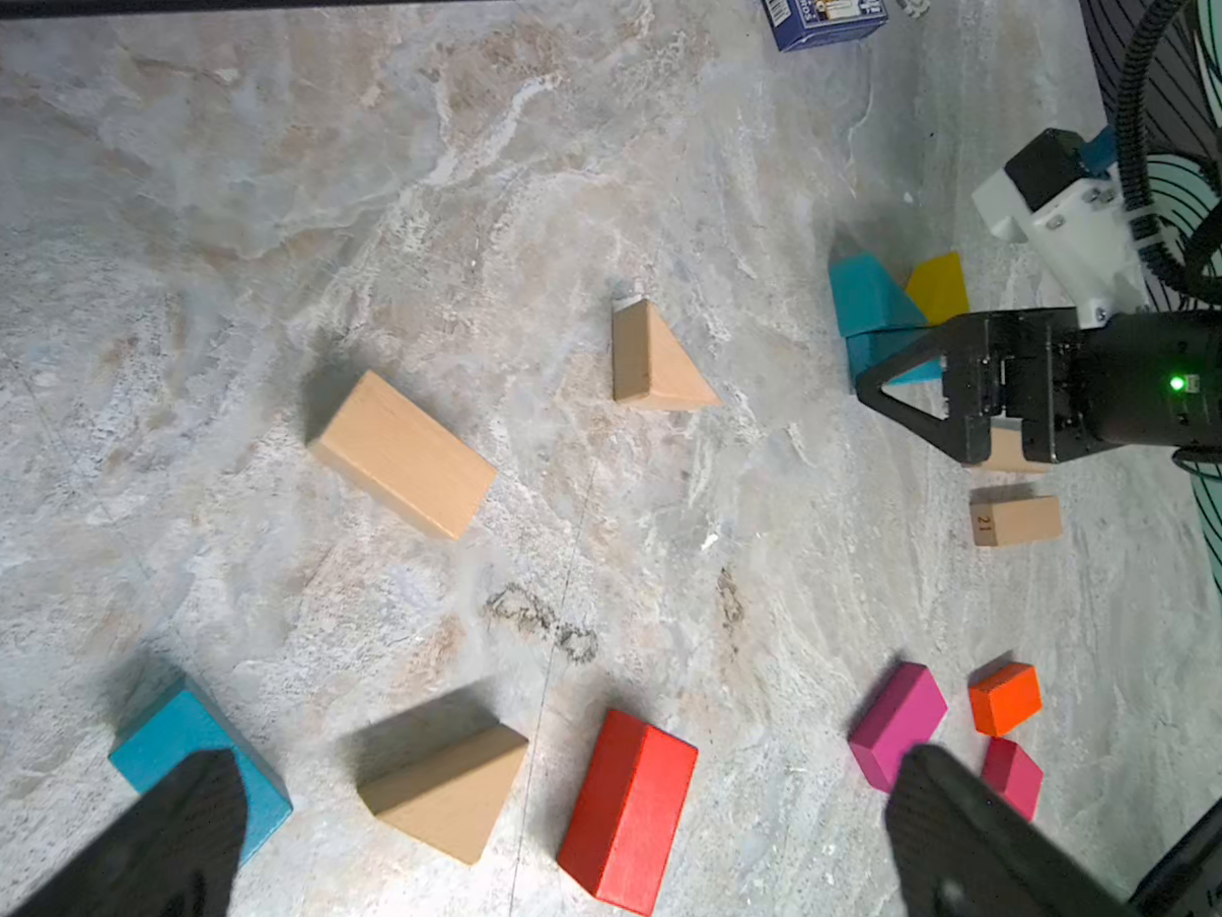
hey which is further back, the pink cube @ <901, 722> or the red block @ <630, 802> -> pink cube
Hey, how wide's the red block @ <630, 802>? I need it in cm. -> 3.9
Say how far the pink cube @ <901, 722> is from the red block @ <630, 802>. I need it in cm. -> 17.6
